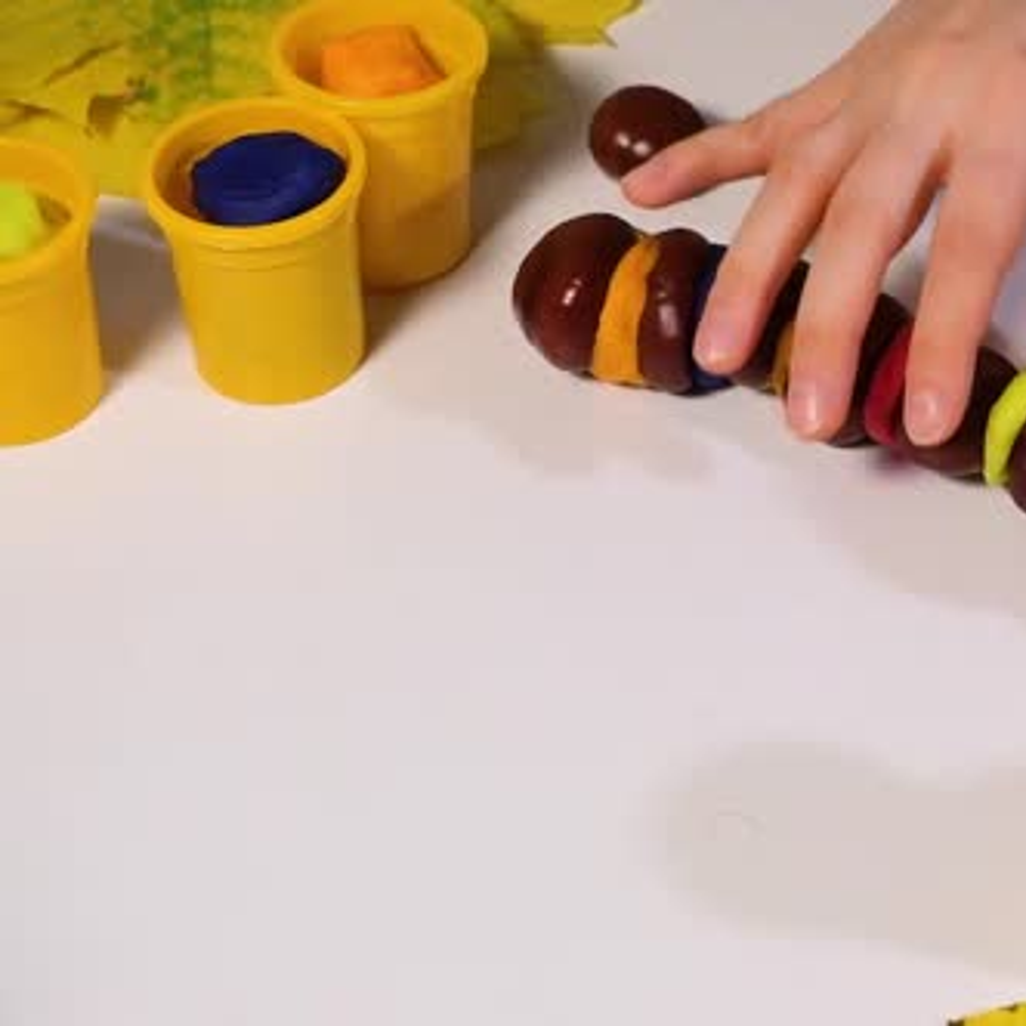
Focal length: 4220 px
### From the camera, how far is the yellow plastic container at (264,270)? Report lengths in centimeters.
81.6 cm

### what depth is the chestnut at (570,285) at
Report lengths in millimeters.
827 mm

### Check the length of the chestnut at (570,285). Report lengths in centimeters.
3.0 cm

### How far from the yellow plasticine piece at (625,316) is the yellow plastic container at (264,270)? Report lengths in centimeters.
7.1 cm

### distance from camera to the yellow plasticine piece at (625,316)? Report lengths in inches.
32.6 in

